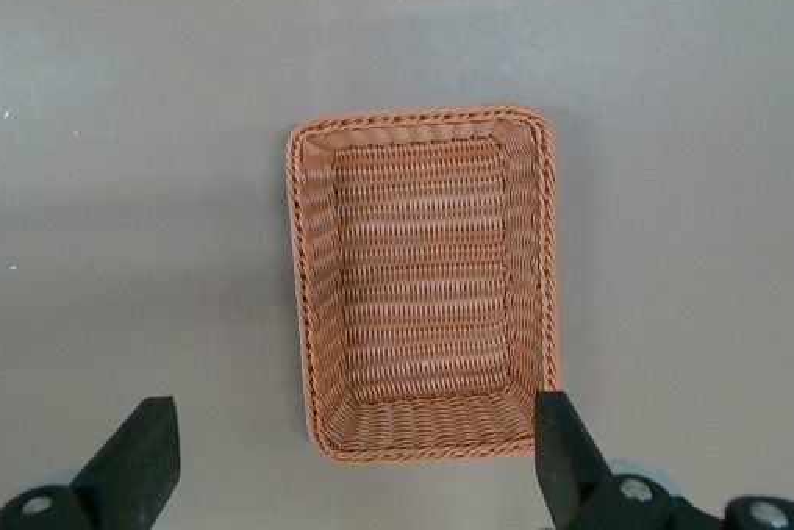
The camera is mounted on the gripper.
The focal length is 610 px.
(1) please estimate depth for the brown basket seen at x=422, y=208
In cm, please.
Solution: 60.9 cm
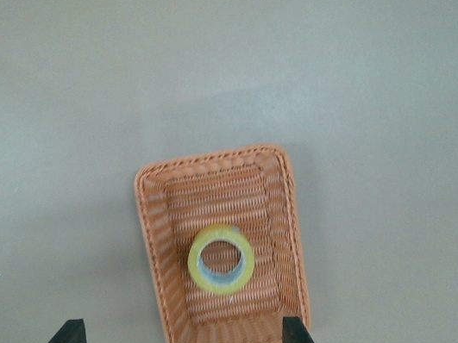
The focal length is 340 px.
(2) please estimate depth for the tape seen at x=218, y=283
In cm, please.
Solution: 57.1 cm
